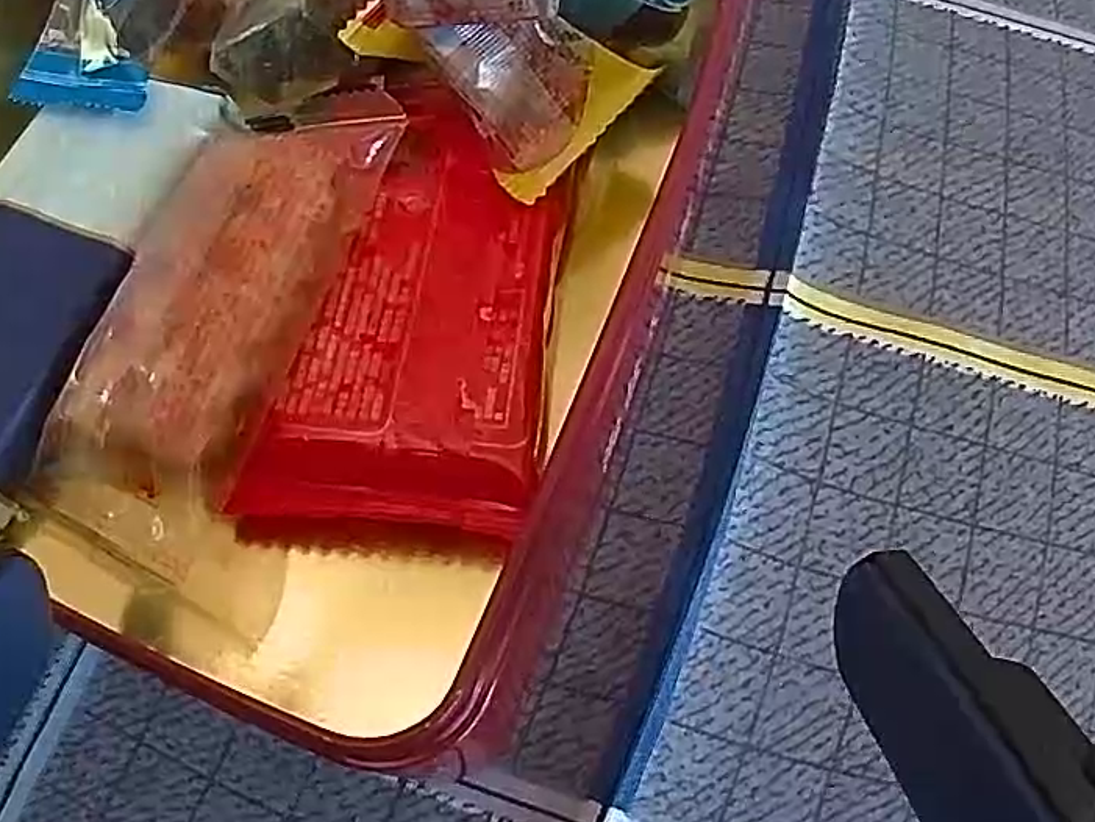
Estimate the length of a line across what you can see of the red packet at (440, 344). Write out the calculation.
Actual span ≈ 4.7 cm
Edge pixels: (325, 295), (546, 390)
Span in the image = sqrt((546 - 325)^2 + (390 - 295)^2) = 241 px
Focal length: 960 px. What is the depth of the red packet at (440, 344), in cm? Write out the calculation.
Depth = focal length * actual span / span in the image = 960 * 4.7 / 241 = 18.7 cm
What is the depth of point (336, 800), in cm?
15.0
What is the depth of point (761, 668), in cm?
15.2
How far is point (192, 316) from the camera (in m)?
0.177
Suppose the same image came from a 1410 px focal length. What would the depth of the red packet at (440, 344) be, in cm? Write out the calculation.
Depth = focal length * actual span / span in the image = 1410 * 4.7 / 241 = 27.5 cm
